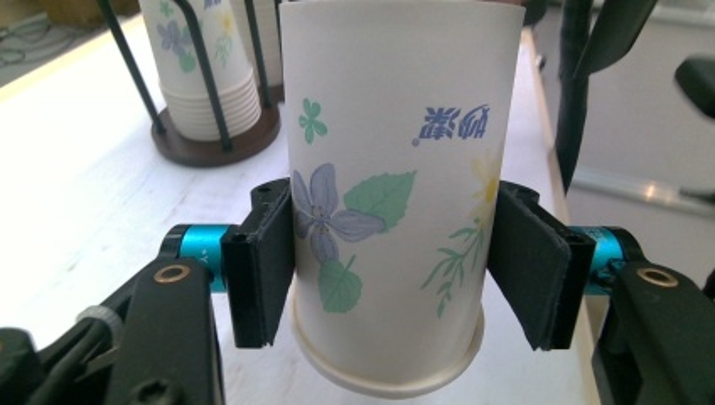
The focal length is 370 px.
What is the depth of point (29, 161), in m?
0.294
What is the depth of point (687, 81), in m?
0.305
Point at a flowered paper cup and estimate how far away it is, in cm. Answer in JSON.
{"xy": [392, 184], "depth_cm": 7.3}
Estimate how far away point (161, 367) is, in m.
0.049
